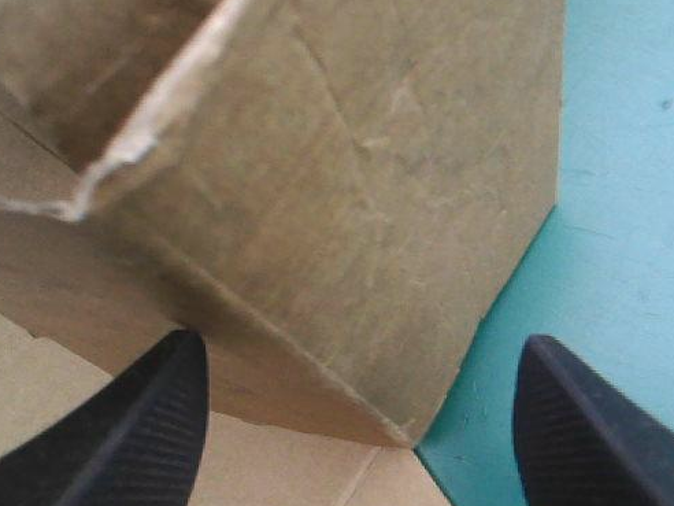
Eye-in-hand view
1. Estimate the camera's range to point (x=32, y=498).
It's roughly 7.2cm from the lens.
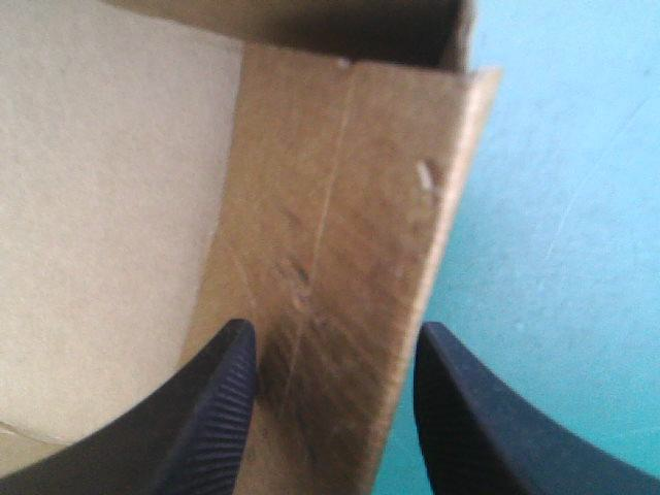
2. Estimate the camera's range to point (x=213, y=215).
It's roughly 19.2cm from the lens.
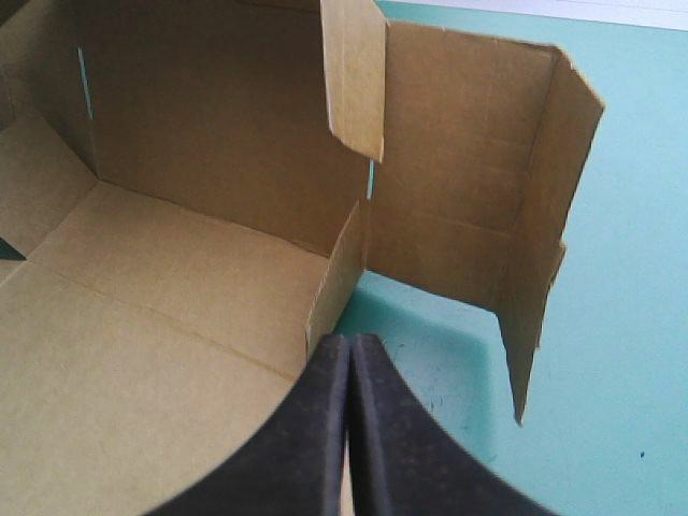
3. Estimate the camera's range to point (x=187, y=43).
It's roughly 35.3cm from the lens.
